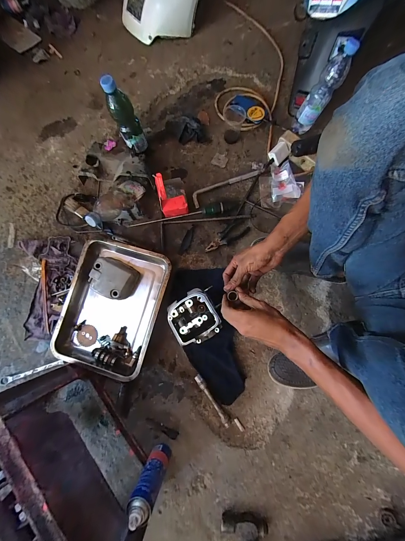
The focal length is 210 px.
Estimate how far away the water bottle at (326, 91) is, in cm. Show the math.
Edge pixels: (356, 38), (297, 133)
Actual span ≈ 33.9 cm
Span in the image = √((356 - 297)² + (133 - 38)²) = 112 px
Distance from the camera = focal length × actual span / span in the image = 210 × 33.9 / 112 = 63.6 cm
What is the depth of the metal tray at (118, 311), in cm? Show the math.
Edge pixels: (132, 245), (91, 369)
Actual span ≈ 37.2 cm
Span in the image = √((132 - 91)² + (369 - 245)²) = 131 px
Distance from the camera = focal length × actual span / span in the image = 210 × 37.2 / 131 = 59.6 cm
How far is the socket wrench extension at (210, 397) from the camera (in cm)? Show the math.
Edge pixels: (196, 375), (228, 425)
Actual span ≈ 16.3 cm
Span in the image = √((228 - 196)² + (425 - 375)²) = 59 px
Distance from the camera = focal length × actual span / span in the image = 210 × 16.3 / 59 = 58.0 cm
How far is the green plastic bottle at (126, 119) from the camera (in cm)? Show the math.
Edge pixels: (104, 75), (142, 153)
Actual span ≈ 24.6 cm
Span in the image = √((142 - 104)² + (153 - 75)²) = 87 px
Distance from the camera = focal length × actual span / span in the image = 210 × 24.6 / 87 = 59.4 cm
